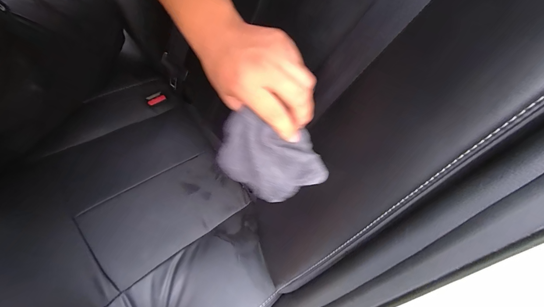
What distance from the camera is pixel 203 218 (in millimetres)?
518

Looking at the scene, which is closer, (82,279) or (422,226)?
(422,226)

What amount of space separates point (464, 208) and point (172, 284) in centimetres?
45.7

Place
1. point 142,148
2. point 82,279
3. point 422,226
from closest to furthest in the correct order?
point 422,226
point 82,279
point 142,148

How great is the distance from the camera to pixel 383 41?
26.2cm

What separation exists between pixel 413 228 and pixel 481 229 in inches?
2.33

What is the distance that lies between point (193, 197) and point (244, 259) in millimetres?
165

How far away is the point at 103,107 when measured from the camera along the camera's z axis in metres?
0.58

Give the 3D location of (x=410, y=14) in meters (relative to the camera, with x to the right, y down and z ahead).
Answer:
(0.124, -0.125, 0.236)

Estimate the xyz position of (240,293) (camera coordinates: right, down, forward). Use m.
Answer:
(-0.054, 0.240, 0.447)

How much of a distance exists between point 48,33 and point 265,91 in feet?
1.55

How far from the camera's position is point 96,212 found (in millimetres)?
481

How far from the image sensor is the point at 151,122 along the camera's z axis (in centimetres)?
63.9

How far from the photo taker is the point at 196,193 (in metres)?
0.54

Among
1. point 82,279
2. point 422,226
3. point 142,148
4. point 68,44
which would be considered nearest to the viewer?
point 422,226

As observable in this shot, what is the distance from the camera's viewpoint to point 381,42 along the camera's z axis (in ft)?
0.86

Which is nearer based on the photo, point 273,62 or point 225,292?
point 273,62

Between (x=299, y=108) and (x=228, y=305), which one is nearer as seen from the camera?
(x=299, y=108)

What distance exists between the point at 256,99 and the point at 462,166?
0.18 m

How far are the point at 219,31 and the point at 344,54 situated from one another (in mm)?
139

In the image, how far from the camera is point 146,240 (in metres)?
0.49

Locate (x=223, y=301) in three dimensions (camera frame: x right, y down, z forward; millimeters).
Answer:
(-83, 254, 444)

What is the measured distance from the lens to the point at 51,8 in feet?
1.57
